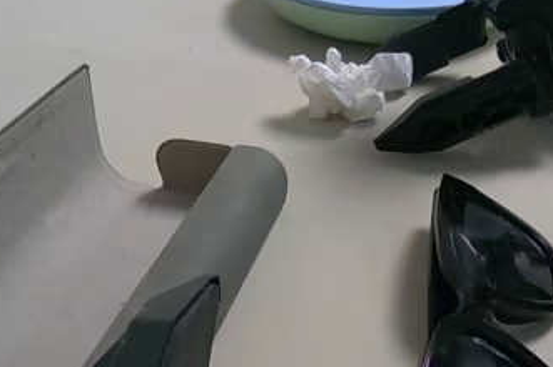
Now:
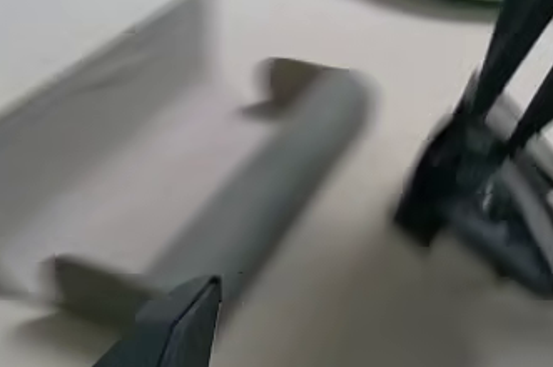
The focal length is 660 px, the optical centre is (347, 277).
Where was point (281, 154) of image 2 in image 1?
[190, 262]
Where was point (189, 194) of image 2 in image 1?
[90, 311]
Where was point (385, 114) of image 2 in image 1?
[305, 185]
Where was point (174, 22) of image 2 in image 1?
[51, 115]
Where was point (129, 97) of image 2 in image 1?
[5, 209]
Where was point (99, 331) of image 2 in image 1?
out of view
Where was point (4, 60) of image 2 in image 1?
out of view
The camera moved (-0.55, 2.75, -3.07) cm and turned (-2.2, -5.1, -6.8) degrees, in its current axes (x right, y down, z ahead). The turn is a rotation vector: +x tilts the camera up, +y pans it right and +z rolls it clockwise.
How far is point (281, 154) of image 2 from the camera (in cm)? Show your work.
Same point in image 1: (190, 262)
Lens distortion: small
Corrected for the turn = (190, 262) rotated by (2.2, 5.1, 6.8) degrees = (255, 222)
Shift in y = 222 − 154 = 68 px
Pixels from centre = 222 − 277 = -55 px
Depth = (focal length × move down − pixels from centre × move ahead) / shift = (660 × 2.75 − (-55) × (-3.07)) / 68 = (1815 − 168.85) / 68 = 1646.15 / 68 = 24.2 cm
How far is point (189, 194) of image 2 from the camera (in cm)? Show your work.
Same point in image 1: (90, 311)
Lens distortion: small
Corrected for the turn = (90, 311) rotated by (2.2, 5.1, 6.8) degrees = (155, 259)
Shift in y = 259 − 194 = 65 px
Pixels from centre = 259 − 277 = -18 px
Depth = (focal length × move down − pixels from centre × move ahead) / shift = (660 × 2.75 − (-18) × (-3.07)) / 65 = (1815 − 55.26) / 65 = 1759.74 / 65 = 27.1 cm
